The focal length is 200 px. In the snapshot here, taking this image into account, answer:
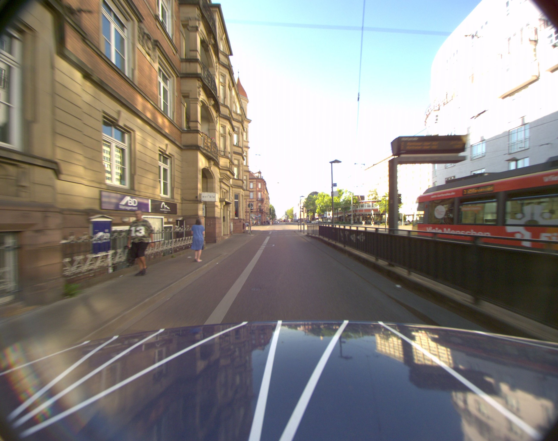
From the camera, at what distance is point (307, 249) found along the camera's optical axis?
35.3ft

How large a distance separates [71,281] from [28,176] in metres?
2.16

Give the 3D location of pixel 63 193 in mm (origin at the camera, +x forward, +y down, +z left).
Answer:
(4743, -698, 5237)

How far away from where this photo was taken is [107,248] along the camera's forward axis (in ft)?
19.2

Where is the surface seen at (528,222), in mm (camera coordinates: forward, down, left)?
(6356, -19, -8044)

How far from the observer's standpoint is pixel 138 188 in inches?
294

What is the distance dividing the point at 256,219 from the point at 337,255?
61975mm

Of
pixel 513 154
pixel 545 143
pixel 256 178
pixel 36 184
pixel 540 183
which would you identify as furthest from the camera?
pixel 256 178

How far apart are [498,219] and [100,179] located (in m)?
13.6

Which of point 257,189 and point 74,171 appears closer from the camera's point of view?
point 74,171

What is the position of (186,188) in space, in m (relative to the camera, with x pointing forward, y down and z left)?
(10.63, -1.84, 5.10)

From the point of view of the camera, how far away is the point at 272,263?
298 inches

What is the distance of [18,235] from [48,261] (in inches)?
24.4

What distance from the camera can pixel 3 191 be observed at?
3.12 metres

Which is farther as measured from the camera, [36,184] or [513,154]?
[513,154]

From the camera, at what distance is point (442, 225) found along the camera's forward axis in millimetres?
9796

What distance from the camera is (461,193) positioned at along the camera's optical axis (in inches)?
345

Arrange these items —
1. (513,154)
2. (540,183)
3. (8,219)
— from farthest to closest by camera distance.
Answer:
(513,154), (540,183), (8,219)

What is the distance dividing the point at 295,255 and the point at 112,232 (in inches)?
266

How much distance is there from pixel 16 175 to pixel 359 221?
76535 millimetres

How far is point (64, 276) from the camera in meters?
3.96

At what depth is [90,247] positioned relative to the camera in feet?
14.7

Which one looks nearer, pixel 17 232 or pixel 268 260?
pixel 17 232
